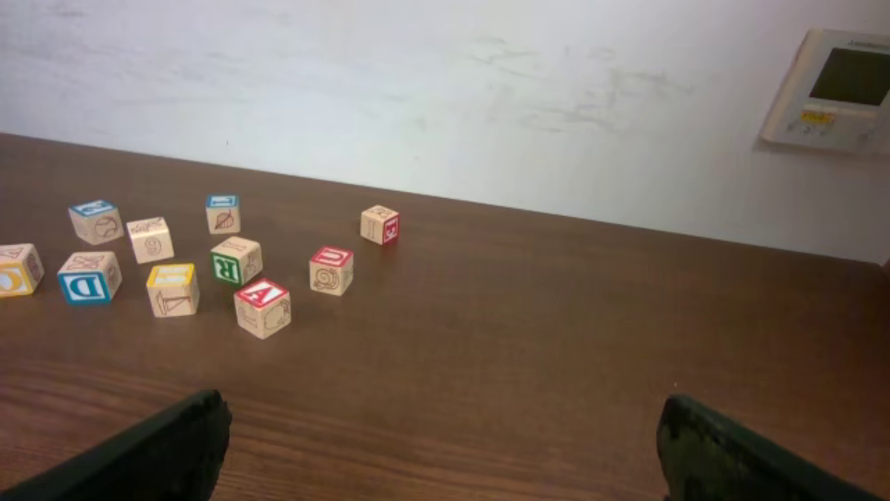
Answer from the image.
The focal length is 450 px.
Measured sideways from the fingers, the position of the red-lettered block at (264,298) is 13.6 cm to the left.
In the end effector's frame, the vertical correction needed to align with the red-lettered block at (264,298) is 10.6 cm down.
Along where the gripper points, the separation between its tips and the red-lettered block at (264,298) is 22.4 cm.
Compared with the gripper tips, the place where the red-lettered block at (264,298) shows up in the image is higher.
